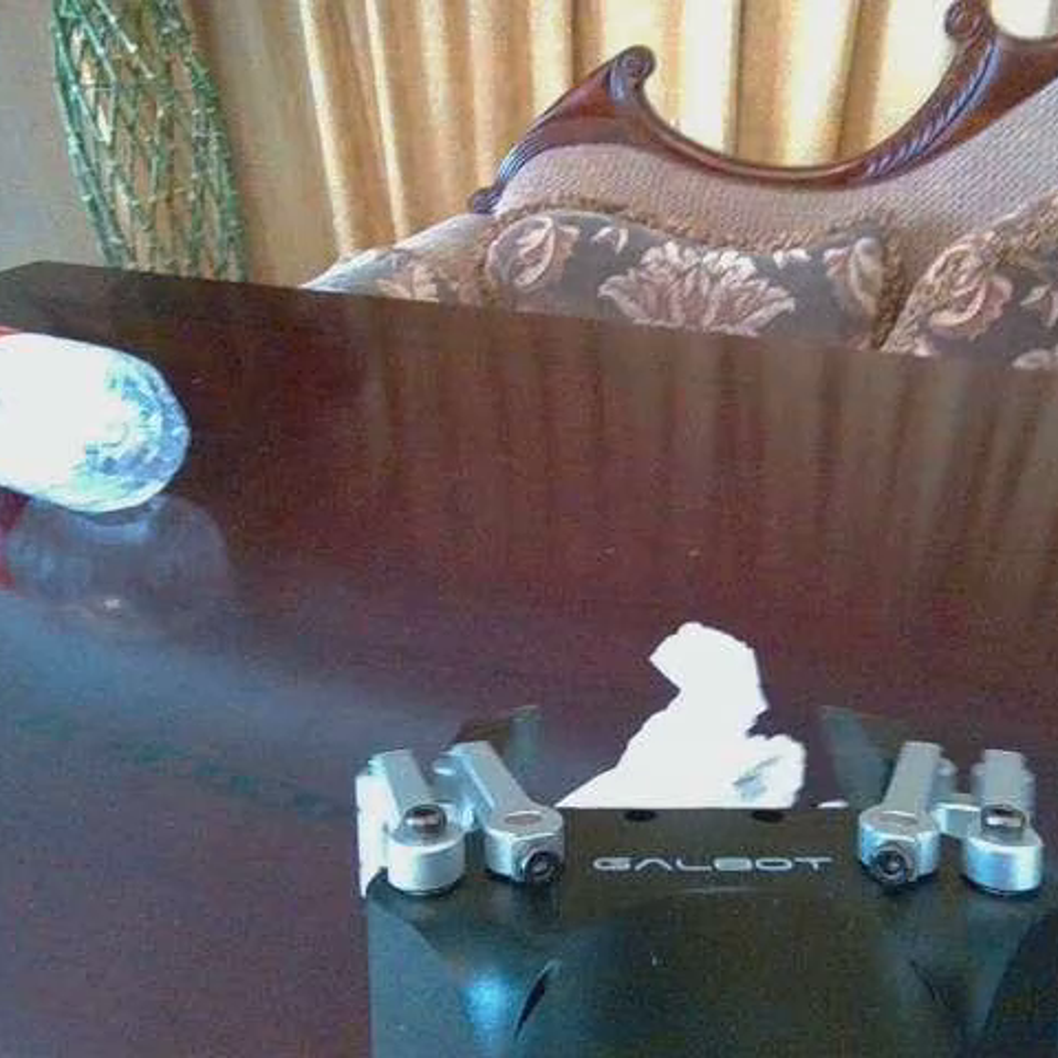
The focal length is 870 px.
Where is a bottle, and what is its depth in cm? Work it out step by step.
Position in the image: (56, 422)
Endpoints: (43, 501), (75, 341)
Apparent size = √((75 - 43)² + (501 - 341)²) = 163 px
True size ≈ 6.3 cm
Distance = focal length × true size / apparent size = 870 × 6.3 / 163 = 33.6 cm
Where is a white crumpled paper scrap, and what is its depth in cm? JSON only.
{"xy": [695, 715], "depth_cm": 24.1}
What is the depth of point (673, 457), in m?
0.377
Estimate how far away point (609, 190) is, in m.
1.555
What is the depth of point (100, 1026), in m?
0.173
